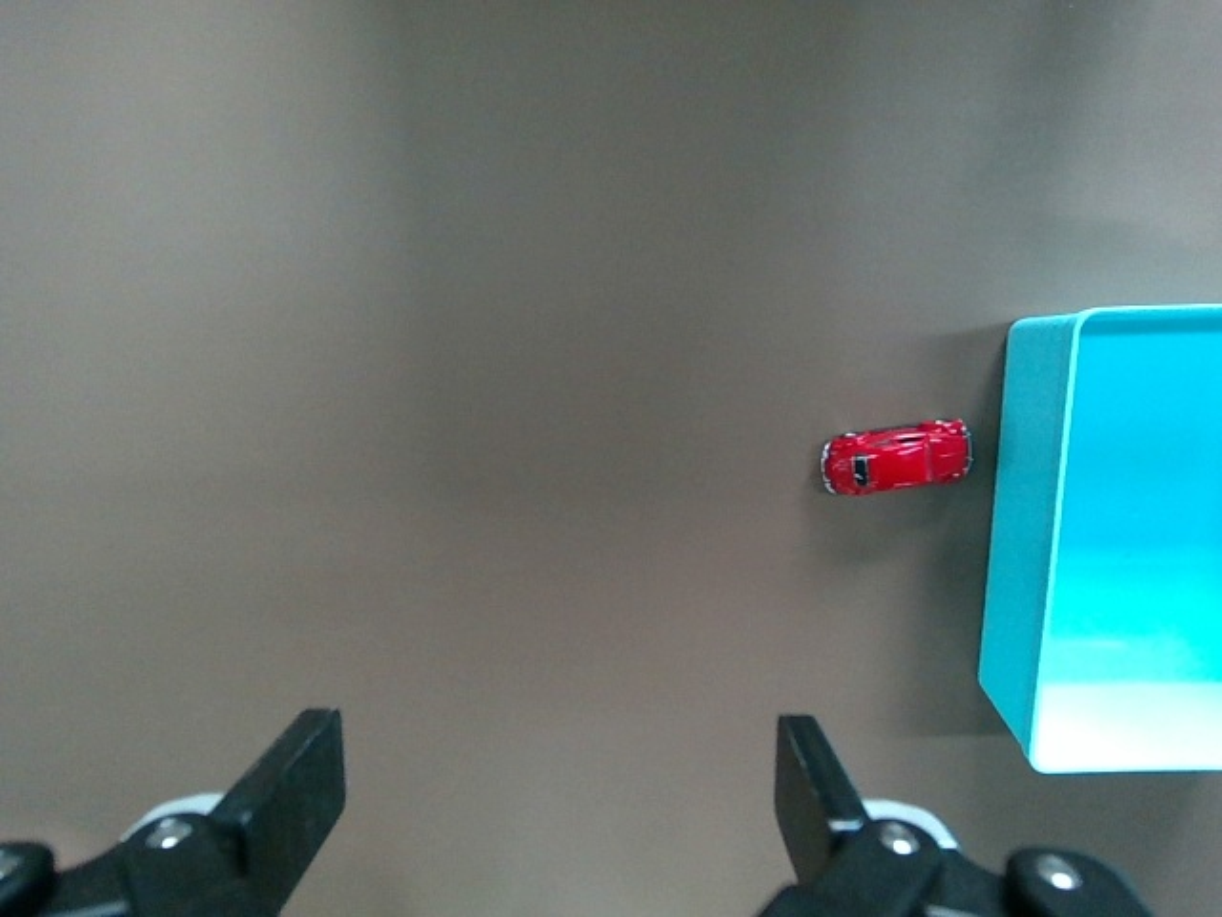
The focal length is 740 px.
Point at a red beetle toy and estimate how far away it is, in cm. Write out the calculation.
Pixel: (896, 457)
Edge pixels: (822, 469), (969, 447)
Apparent size = √((969 - 822)² + (469 - 447)²) = 149 px
Real size ≈ 9.5 cm
Distance from the camera = focal length × real size / apparent size = 740 × 9.5 / 149 = 47.2 cm
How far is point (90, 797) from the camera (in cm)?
57.5
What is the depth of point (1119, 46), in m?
0.443
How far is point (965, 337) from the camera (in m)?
0.485
